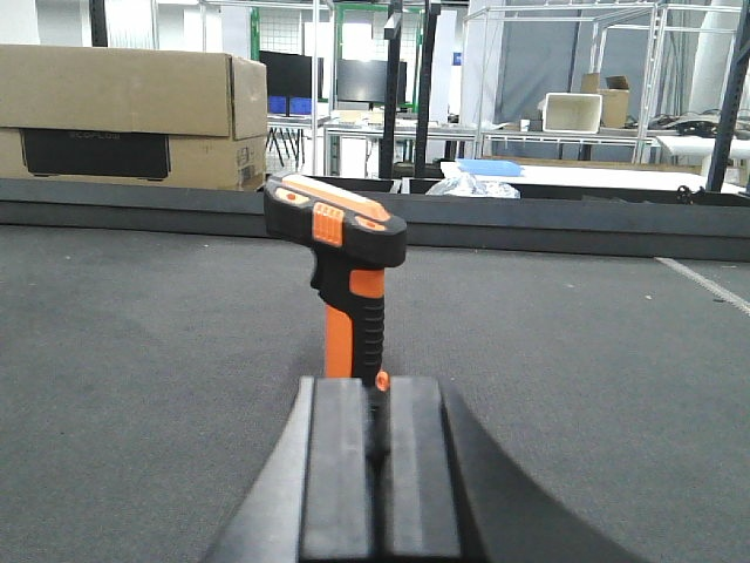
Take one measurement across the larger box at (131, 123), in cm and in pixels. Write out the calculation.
Real span ≈ 22.0 cm
Opposite edges: (129, 183), (135, 49)
Span in pixels = √((135 − 129)² + (183 − 49)²) = 134 px
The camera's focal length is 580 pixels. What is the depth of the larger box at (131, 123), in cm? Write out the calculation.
Depth = focal length × real span ÷ span in pixels = 580 × 22.0 ÷ 134 = 95.2 cm
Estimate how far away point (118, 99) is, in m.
0.961
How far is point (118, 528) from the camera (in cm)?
33.4
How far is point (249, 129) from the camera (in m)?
1.076
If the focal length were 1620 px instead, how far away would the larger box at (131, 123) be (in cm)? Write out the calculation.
Depth = focal length × real span ÷ span in pixels = 1620 × 22.0 ÷ 134 = 266.0 cm
